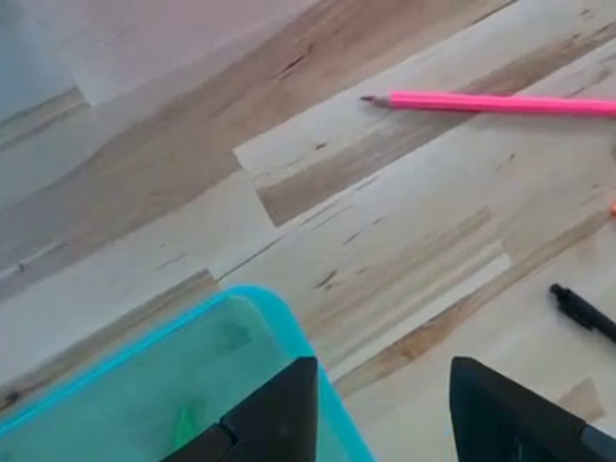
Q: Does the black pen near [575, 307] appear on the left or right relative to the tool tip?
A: Right.
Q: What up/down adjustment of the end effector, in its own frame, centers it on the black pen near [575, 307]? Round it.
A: 0.06 meters down.
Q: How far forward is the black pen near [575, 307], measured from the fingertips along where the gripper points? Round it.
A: ~0.20 meters.
